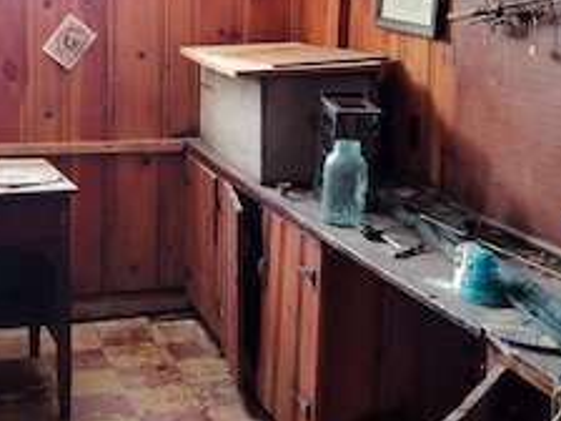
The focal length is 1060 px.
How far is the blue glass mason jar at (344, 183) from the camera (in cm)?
311.9
